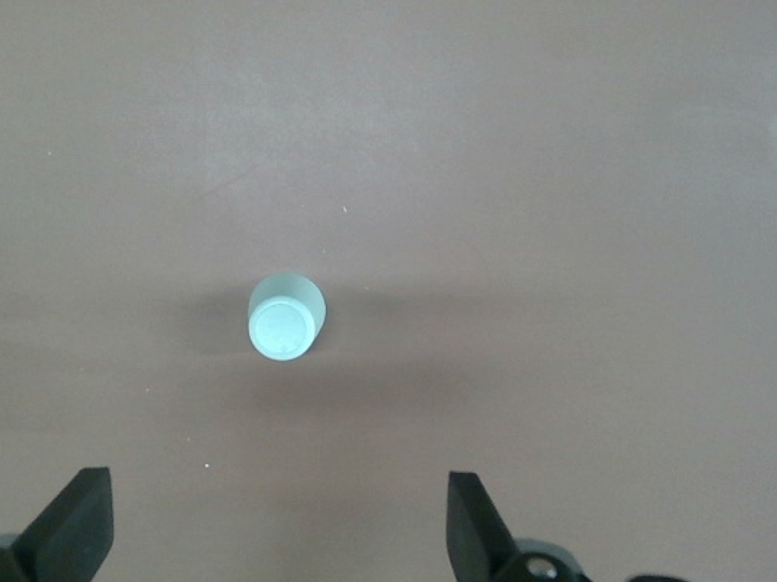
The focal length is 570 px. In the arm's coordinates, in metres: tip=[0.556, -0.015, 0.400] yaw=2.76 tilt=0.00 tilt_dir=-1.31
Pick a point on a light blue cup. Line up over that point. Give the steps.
Light blue cup: at (285, 305)
Where the gripper would land: (308, 303)
Gap right in the image ≈ -0.019 m
Gap up in the image ≈ 0.001 m
Image right, in the arm's axes = (cos(yaw), sin(yaw)) = (cos(2.76), sin(2.76)) = (-0.928, 0.372)
Image up, in the arm's axes = (-sin(yaw), cos(yaw)) = (-0.372, -0.928)
Move = gap right × image right + gap up × image up = -0.019 × (-0.928, 0.372) + 0.001 × (-0.372, -0.928) = (0.017, -0.008) m
Target = tip + move = (0.556, -0.015) + (0.017, -0.008) = (0.573, -0.023) m
Length of the move = √(0.017² + (-0.008)²) = 0.019 m
Already lined up (within 0.02 m)? 0.019 < 0.02, so yes
